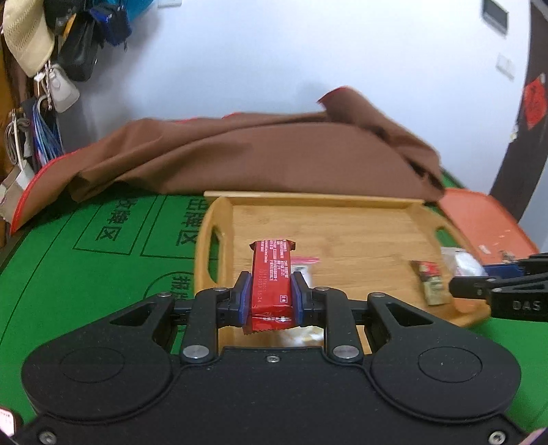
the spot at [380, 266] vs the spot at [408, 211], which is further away the spot at [408, 211]
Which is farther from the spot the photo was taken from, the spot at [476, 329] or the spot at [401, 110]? the spot at [401, 110]
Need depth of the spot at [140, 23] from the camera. 0.602 meters
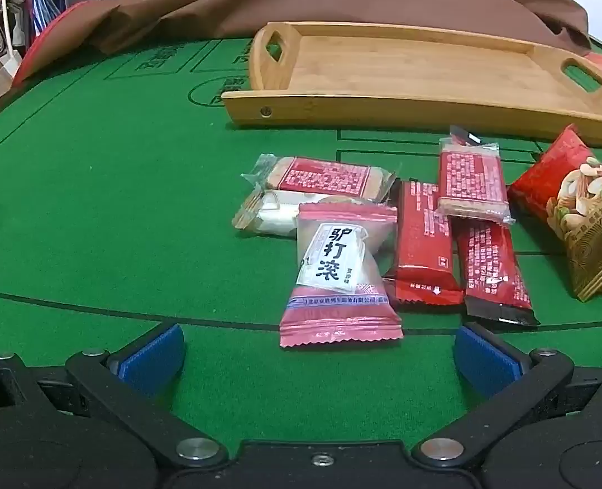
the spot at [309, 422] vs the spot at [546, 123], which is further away the spot at [546, 123]
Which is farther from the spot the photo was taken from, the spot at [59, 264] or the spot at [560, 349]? the spot at [59, 264]
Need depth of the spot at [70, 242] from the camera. 0.208 meters
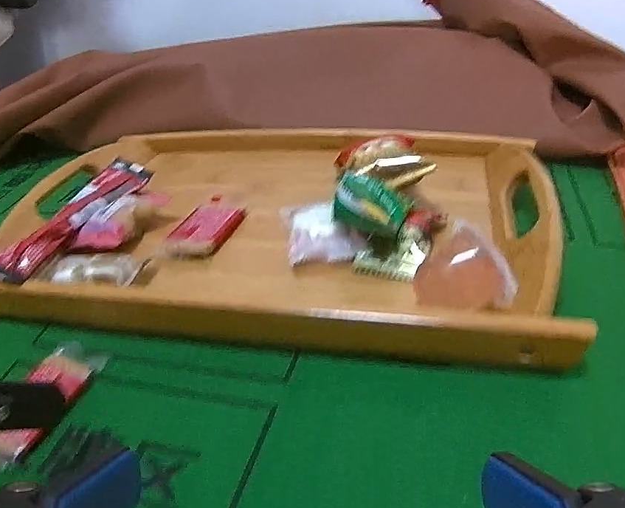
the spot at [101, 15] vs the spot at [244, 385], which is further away the spot at [101, 15]
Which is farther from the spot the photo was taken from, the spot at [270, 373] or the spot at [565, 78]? the spot at [565, 78]
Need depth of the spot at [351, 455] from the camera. 0.210 meters
